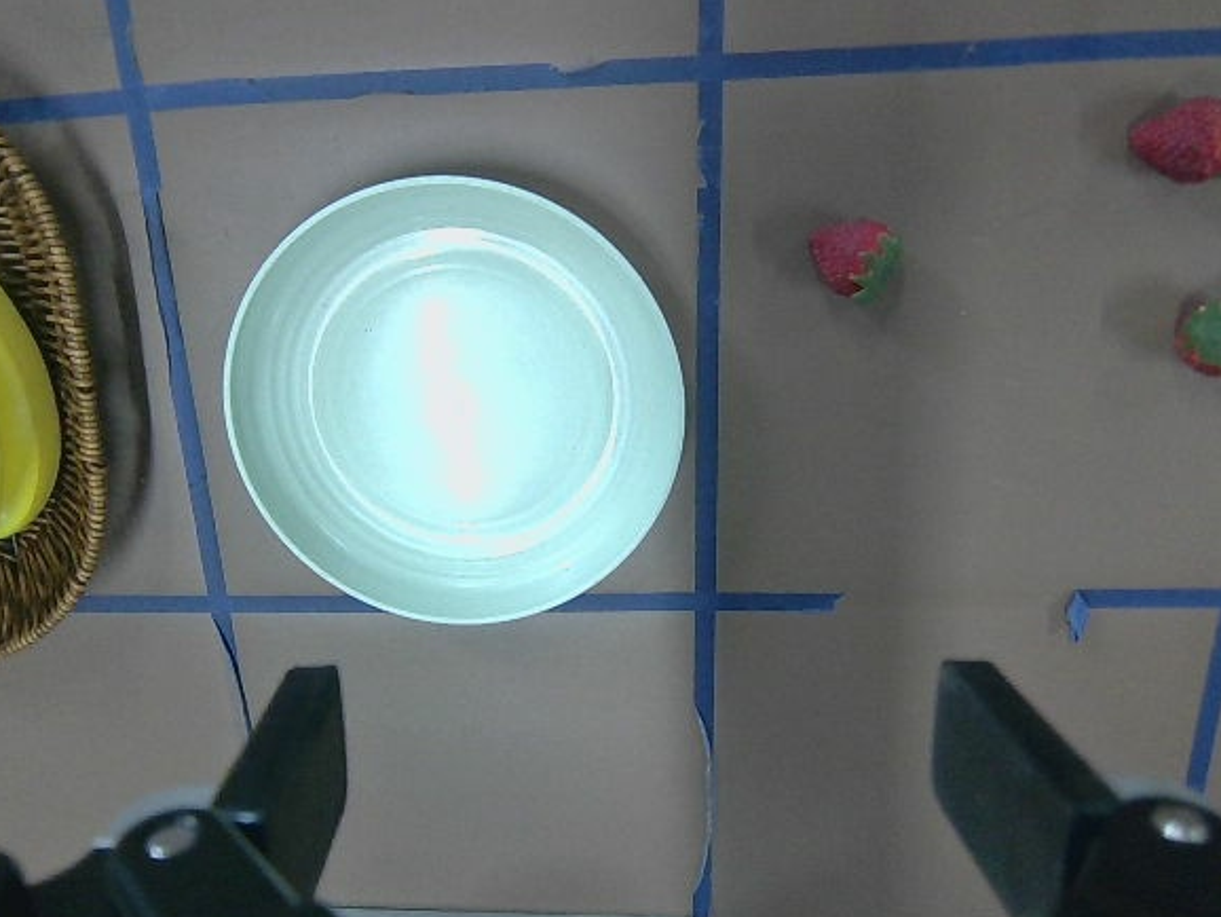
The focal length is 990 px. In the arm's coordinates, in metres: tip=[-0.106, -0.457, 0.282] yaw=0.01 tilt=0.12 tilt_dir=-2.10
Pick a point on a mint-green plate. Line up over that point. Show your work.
Mint-green plate: pixel (457, 396)
Spot straight below the gripper: (644, 348)
Gap right in the picture ≈ -0.082 m
Gap up in the picture ≈ -0.023 m
Picture right, in the arm's axes = (cos(yaw), sin(yaw)) = (cos(0.01), sin(0.01)) = (1.000, 0.010)
Picture up, in the arm's axes = (-sin(yaw), cos(yaw)) = (-0.010, 1.000)
Move = gap right × picture right + gap up × picture up = -0.082 × (1.000, 0.010) + (-0.023) × (-0.010, 1.000) = (-0.082, -0.024) m
Target = tip + move = (-0.106, -0.457) + (-0.082, -0.024) = (-0.188, -0.481) m
Distance to move = √((-0.082)² + (-0.024)²) = 0.085 m
Lined up before the move (within 0.02 m)? 0.085 ≥ 0.02, so no
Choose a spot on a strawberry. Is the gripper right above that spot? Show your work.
Strawberry: pixel (1179, 142)
Spot straight below the gripper: (644, 348)
Gap right in the picture ≈ 0.199 m
Gap up in the picture ≈ 0.077 m
Picture right, in the arm's axes = (cos(yaw), sin(yaw)) = (cos(0.01), sin(0.01)) = (1.000, 0.010)
Picture up, in the arm's axes = (-sin(yaw), cos(yaw)) = (-0.010, 1.000)
Move = gap right × picture right + gap up × picture up = 0.199 × (1.000, 0.010) + 0.077 × (-0.010, 1.000) = (0.198, 0.079) m
Target = tip + move = (-0.106, -0.457) + (0.198, 0.079) = (0.092, -0.378) m
Distance to move = √(0.198² + 0.079²) = 0.213 m
Lined up (within 0.02 m)? 0.213 ≥ 0.02, so no
